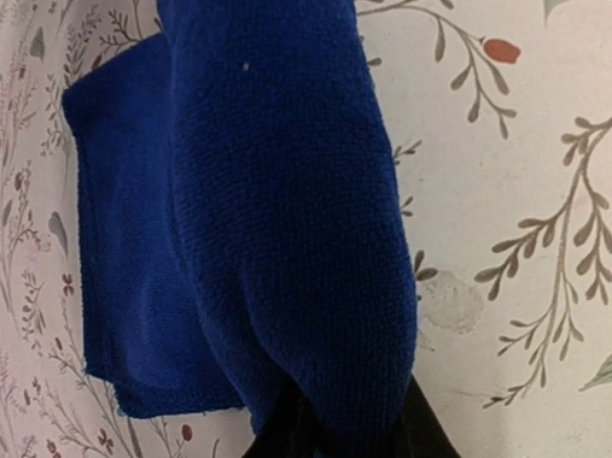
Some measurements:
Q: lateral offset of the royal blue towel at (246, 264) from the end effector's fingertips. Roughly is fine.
Should be 20 millimeters left.
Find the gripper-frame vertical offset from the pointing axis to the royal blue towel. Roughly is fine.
That's 39 millimeters up, gripper frame.
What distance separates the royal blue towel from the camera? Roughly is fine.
Approximately 74 millimeters.
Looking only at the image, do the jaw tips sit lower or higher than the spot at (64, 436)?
In the image, the jaw tips appear higher than the spot at (64, 436).
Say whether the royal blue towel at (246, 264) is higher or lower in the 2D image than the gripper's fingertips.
In the 2D image, the royal blue towel at (246, 264) appears higher than the gripper's fingertips.
